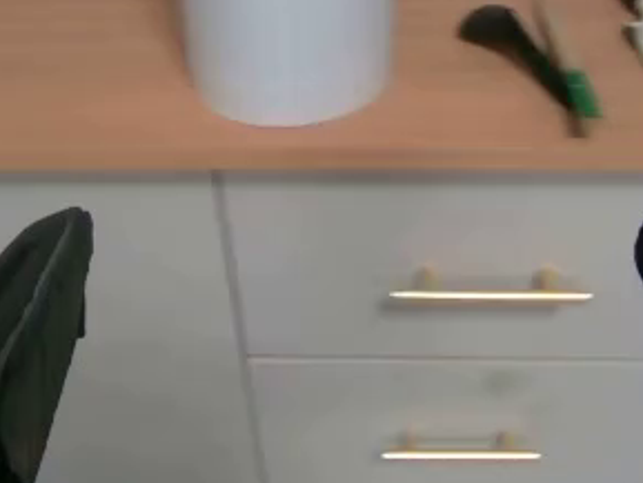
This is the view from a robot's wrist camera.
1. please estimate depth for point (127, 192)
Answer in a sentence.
Seen from the camera, point (127, 192) lies at a depth of 0.458 meters.
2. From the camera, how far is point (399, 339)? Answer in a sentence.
In camera coordinates, point (399, 339) has a depth of 0.553 meters.
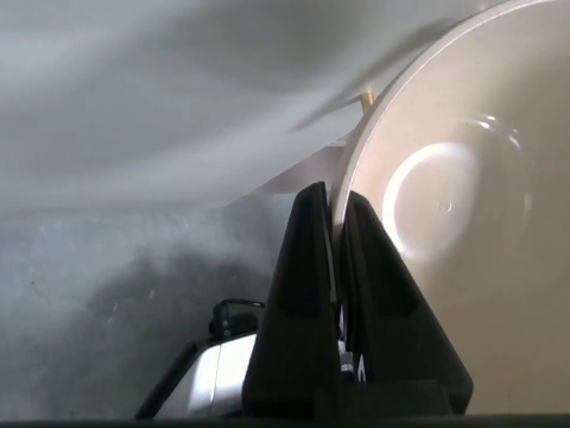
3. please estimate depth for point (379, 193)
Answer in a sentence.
Seen from the camera, point (379, 193) lies at a depth of 0.168 meters.
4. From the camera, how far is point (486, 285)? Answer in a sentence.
In camera coordinates, point (486, 285) has a depth of 0.182 meters.
